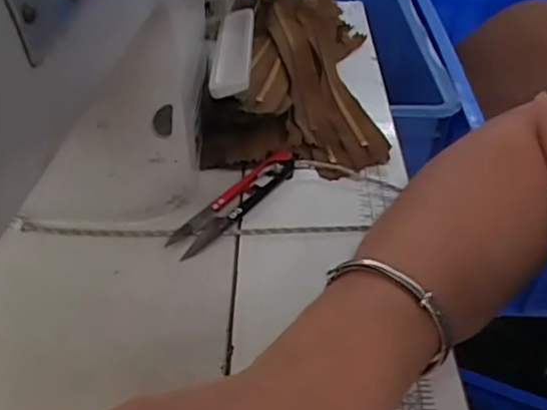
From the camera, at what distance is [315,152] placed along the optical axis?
1.394 feet

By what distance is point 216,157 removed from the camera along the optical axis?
1.355ft

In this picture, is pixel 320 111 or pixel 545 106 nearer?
pixel 545 106

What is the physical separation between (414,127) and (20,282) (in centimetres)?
40.3

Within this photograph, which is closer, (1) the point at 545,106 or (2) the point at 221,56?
(1) the point at 545,106

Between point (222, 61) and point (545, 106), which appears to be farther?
point (222, 61)

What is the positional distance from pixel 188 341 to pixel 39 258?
105 millimetres

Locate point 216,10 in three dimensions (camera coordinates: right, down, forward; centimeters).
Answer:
(-4.2, -14.4, 45.0)

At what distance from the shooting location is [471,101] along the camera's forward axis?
2.052 ft

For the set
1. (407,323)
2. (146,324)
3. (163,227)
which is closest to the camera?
(407,323)

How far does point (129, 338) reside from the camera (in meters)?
0.306

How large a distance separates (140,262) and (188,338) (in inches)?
2.40

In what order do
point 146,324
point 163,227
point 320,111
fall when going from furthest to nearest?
point 320,111
point 163,227
point 146,324

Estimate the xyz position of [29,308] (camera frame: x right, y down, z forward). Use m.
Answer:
(-0.126, 0.053, 0.320)

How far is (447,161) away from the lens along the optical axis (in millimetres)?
344

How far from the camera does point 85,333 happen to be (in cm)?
31.0

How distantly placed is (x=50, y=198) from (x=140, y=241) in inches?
2.26

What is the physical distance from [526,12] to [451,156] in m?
0.553

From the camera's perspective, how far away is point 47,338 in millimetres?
307

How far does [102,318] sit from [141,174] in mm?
82

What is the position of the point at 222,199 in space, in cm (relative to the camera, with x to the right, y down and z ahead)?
(-3.1, -0.3, 37.6)

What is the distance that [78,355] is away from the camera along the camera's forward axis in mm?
301

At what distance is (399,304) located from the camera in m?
0.253
